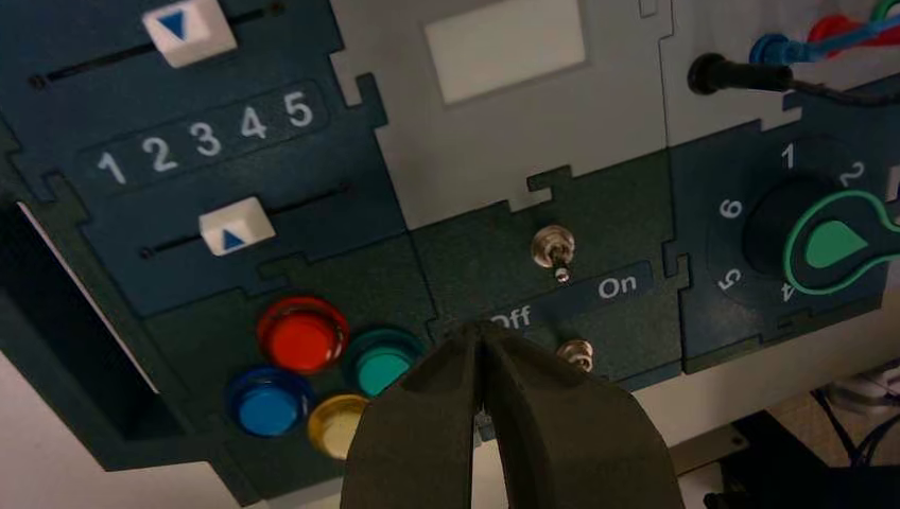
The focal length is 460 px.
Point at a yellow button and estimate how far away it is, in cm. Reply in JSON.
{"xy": [335, 416], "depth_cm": 18.4}
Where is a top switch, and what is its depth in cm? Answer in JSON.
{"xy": [189, 29], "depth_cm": 11.7}
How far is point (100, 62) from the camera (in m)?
0.13
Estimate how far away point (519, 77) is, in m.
0.15
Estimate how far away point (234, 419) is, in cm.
17.6
